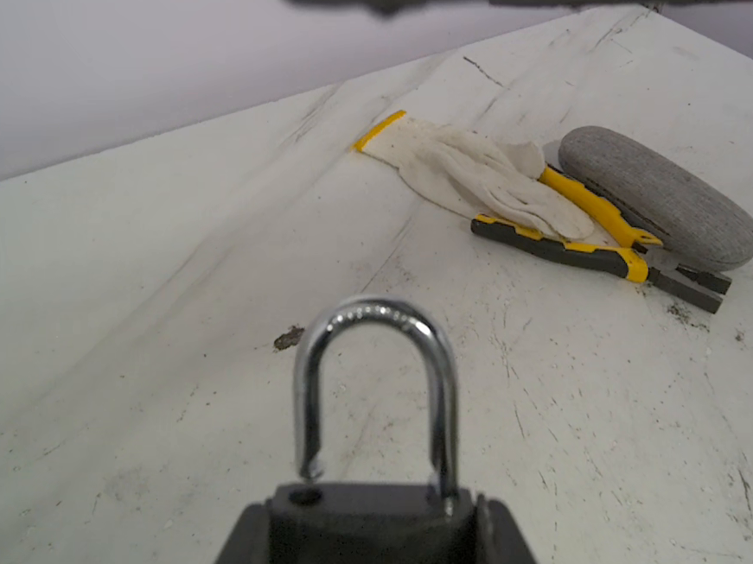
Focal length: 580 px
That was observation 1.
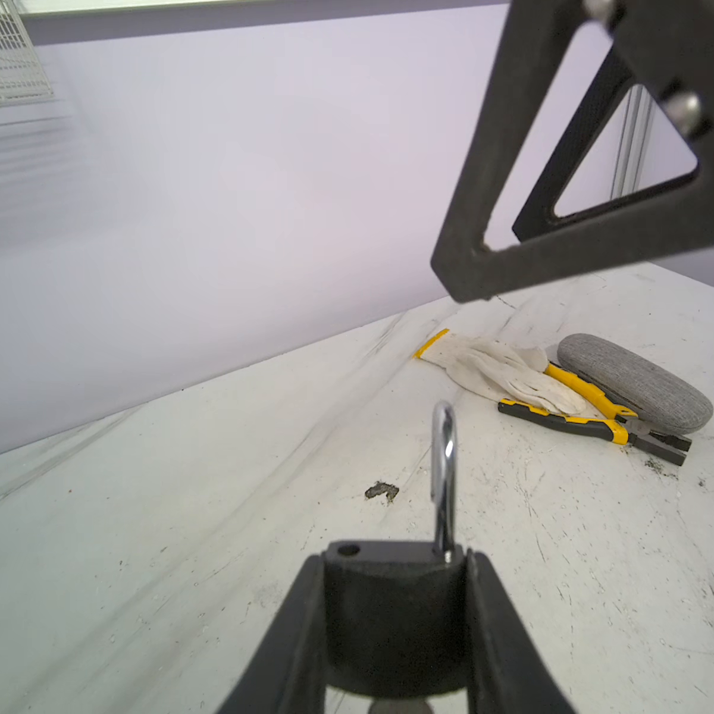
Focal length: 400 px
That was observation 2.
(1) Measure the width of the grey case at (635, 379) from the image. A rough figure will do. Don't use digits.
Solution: Two inches.
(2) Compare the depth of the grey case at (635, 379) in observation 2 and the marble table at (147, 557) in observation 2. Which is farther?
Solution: The grey case.
